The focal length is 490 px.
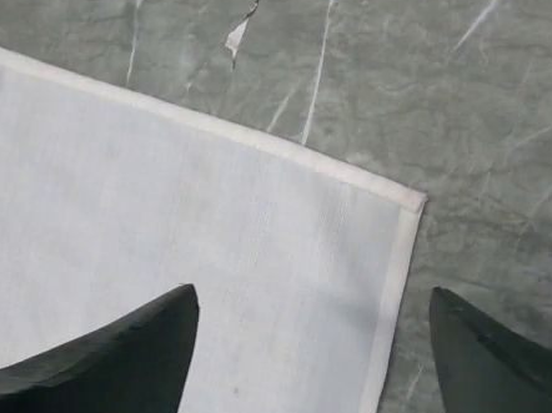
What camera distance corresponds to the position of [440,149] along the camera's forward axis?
0.22 metres

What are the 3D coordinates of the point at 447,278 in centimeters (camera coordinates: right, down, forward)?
(7.8, 3.3, 21.5)

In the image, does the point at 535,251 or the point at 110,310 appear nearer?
the point at 535,251

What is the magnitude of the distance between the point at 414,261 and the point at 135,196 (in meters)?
0.14

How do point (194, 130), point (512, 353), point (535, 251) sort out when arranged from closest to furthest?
point (512, 353) → point (535, 251) → point (194, 130)

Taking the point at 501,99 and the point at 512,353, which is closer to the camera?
the point at 512,353

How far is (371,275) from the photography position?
8.84 inches

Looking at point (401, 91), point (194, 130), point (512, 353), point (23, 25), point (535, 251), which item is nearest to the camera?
point (512, 353)

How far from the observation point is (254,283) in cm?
24.0

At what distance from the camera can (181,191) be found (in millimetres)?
254

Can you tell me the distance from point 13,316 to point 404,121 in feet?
0.75

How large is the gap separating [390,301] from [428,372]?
37mm

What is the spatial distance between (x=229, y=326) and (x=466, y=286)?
115 mm

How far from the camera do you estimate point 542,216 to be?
0.677 feet

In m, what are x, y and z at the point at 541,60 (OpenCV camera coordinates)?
(0.119, -0.066, 0.212)

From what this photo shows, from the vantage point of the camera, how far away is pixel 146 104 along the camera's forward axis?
26.4 centimetres

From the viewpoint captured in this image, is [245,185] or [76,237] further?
[76,237]

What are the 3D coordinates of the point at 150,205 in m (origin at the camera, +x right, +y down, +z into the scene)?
(-0.063, 0.000, 0.259)

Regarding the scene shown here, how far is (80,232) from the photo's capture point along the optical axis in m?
0.27

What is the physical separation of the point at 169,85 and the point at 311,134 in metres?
0.08

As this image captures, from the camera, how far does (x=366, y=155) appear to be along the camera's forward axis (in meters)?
0.23

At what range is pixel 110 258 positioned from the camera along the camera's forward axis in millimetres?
262

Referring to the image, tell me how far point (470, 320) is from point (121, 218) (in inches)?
7.82
